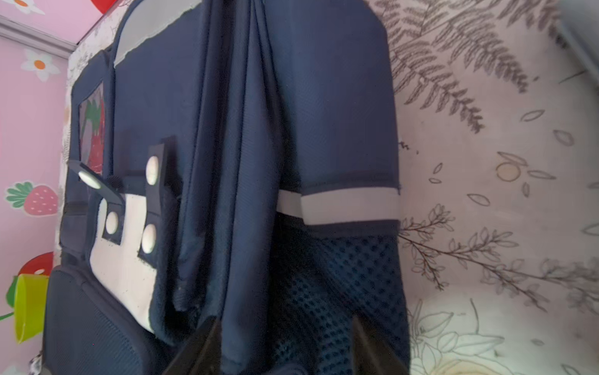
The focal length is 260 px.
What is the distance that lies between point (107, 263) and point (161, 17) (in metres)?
0.15

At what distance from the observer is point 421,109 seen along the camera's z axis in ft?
0.42

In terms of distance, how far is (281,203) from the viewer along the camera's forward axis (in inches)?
4.42

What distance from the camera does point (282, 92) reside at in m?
0.11

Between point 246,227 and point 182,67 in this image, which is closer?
point 246,227

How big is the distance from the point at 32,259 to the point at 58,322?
0.51 meters

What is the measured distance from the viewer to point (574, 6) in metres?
0.09

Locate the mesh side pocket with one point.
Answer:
(341, 279)

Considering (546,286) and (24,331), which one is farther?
(24,331)

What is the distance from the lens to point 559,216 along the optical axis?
0.10 meters

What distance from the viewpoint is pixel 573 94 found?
0.326ft

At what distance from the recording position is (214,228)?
0.12 m

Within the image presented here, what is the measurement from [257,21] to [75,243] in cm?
23.6

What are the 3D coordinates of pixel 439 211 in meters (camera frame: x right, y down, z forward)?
(0.064, 0.010, 0.122)

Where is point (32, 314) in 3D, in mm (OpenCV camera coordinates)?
(-467, 208, 427)

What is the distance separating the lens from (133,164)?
16.0 centimetres

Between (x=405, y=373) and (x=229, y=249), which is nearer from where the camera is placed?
(x=405, y=373)

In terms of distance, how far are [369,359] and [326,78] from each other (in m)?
0.09
